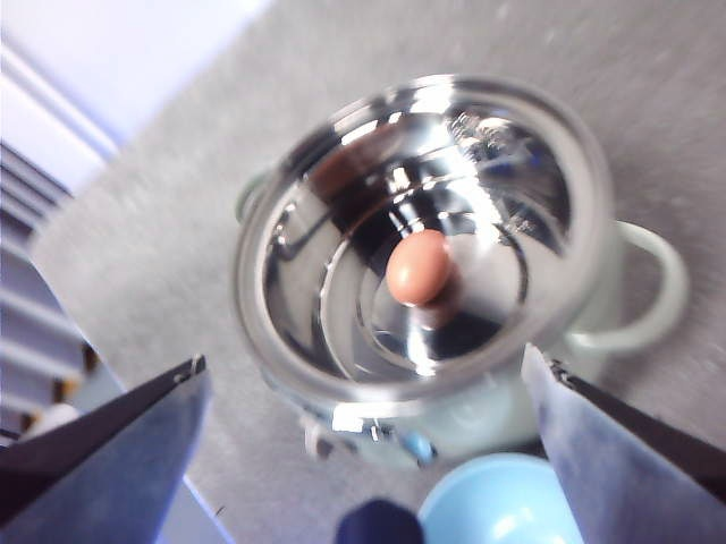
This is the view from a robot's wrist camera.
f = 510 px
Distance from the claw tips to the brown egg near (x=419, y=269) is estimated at 21.4 cm.
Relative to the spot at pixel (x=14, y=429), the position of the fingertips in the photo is higher.
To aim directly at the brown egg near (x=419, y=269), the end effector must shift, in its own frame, down.
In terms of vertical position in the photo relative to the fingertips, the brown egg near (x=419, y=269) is further up.
